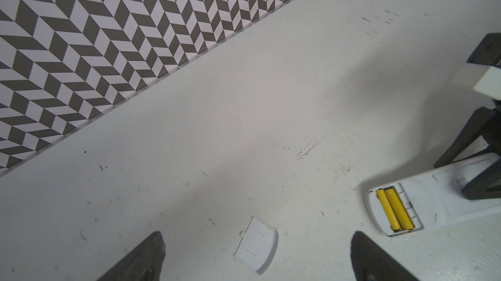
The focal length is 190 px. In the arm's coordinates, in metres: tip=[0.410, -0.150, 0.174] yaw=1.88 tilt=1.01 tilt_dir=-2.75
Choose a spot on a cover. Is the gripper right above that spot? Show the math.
Cover: pixel (257, 252)
Going straight down, the gripper lands at: (269, 250)
Error right in the picture ≈ -0.015 m
Error up in the picture ≈ -0.003 m
Picture right, in the arm's axes = (cos(yaw), sin(yaw)) = (cos(1.88), sin(1.88)) = (-0.304, 0.953)
Picture up, in the arm's axes = (-sin(yaw), cos(yaw)) = (-0.953, -0.304)
Move = error right × picture right + error up × picture up = -0.015 × (-0.304, 0.953) + (-0.003) × (-0.953, -0.304) = (0.007, -0.013) m
Goal = tip + move = (0.410, -0.150) + (0.007, -0.013) = (0.417, -0.163) m
Length of the move = √(0.007² + (-0.013)²) = 0.015 m
Lined up (within 0.02 m)? 0.015 < 0.02, so yes
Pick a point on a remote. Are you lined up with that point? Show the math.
Remote: pixel (443, 200)
Going straight down, the gripper lands at: (269, 250)
Error right in the picture ≈ 0.209 m
Error up in the picture ≈ 0.046 m
Picture right, in the arm's axes = (cos(yaw), sin(yaw)) = (cos(1.88), sin(1.88)) = (-0.304, 0.953)
Picture up, in the arm's axes = (-sin(yaw), cos(yaw)) = (-0.953, -0.304)
Move = error right × picture right + error up × picture up = 0.209 × (-0.304, 0.953) + 0.046 × (-0.953, -0.304) = (-0.107, 0.185) m
Goal = tip + move = (0.410, -0.150) + (-0.107, 0.185) = (0.303, 0.035) m
Length of the move = √((-0.107)² + 0.185²) = 0.214 m
Lined up (within 0.02 m)? 0.214 ≥ 0.02, so no
